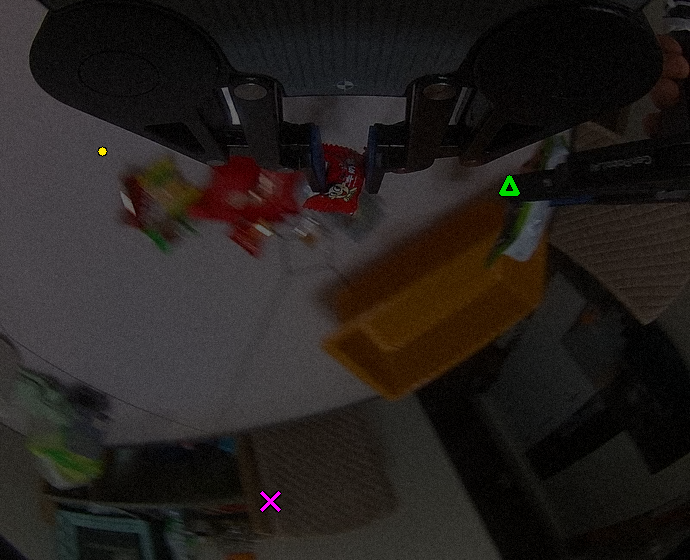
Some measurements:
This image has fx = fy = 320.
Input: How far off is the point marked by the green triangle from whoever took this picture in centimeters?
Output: 18.2
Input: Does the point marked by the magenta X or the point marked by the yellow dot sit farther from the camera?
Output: point marked by the magenta X
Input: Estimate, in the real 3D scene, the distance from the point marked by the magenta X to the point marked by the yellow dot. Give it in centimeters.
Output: 109.1
